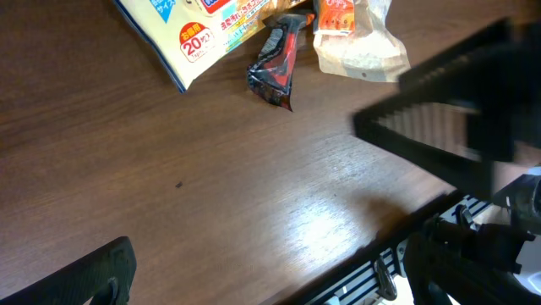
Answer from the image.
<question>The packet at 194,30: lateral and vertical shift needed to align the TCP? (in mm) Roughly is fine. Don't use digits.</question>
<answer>Left by eighty-one millimetres; up by sixty-one millimetres.</answer>
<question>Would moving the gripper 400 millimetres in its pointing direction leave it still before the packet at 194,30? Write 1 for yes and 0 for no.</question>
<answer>0</answer>
